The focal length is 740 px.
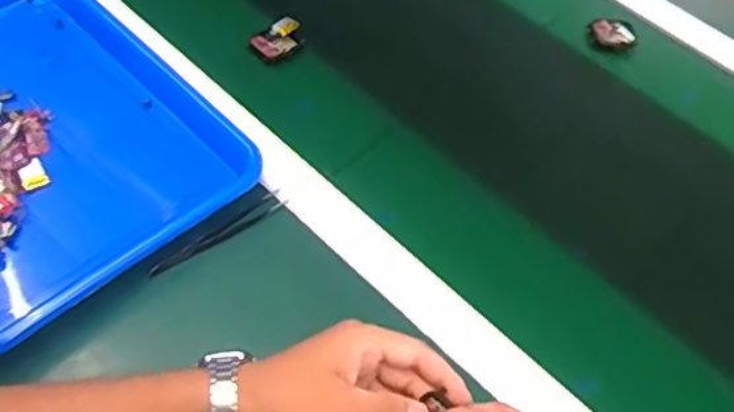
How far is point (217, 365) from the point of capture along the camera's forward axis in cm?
43.8

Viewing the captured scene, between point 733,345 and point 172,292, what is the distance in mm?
939

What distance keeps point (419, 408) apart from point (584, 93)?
1.475 ft

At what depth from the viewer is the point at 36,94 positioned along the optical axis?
2.084 ft

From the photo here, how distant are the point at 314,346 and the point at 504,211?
230mm

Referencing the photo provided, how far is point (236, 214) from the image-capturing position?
1.817 ft

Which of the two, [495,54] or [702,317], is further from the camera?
[702,317]

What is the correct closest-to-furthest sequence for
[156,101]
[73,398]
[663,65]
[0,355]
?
[73,398], [0,355], [156,101], [663,65]

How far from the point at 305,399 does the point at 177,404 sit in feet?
0.23

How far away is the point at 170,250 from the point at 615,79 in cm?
47.3

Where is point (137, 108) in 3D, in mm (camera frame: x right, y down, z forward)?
(-191, -81, 617)

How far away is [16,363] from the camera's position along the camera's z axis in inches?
18.82

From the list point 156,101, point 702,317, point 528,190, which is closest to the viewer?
point 156,101

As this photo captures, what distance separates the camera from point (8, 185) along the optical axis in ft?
1.77

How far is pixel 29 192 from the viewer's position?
547 mm

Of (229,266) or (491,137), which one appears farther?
(491,137)

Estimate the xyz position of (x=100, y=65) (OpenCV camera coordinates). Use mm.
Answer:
(-232, -122, 646)

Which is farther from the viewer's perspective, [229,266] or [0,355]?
[229,266]

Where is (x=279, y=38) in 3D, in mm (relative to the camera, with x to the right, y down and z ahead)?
(-80, -152, 675)

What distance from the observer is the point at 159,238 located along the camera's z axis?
51.5 cm

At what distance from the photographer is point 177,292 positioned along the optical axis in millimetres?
547

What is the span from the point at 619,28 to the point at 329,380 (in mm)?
489

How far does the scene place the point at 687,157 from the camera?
0.72m
